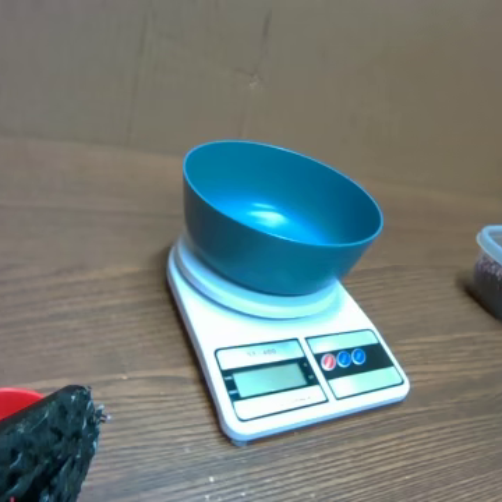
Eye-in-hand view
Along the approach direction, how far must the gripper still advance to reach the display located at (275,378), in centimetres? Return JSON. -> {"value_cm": 16.7}
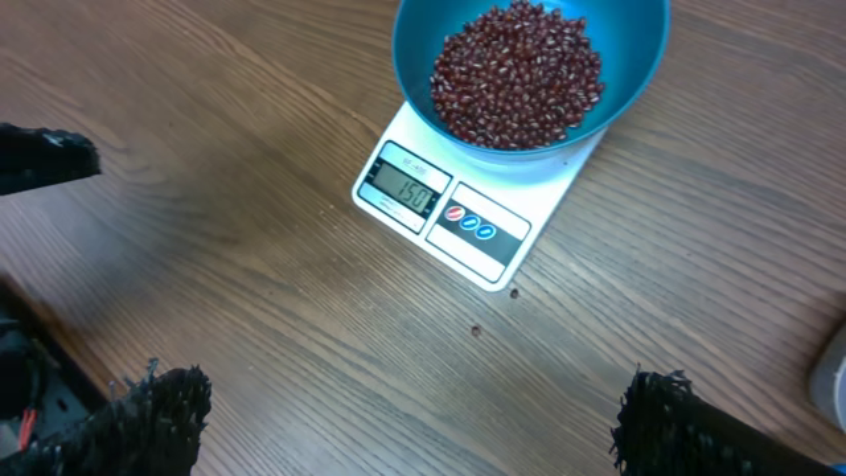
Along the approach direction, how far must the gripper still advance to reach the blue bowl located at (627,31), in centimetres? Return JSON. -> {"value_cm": 24.6}
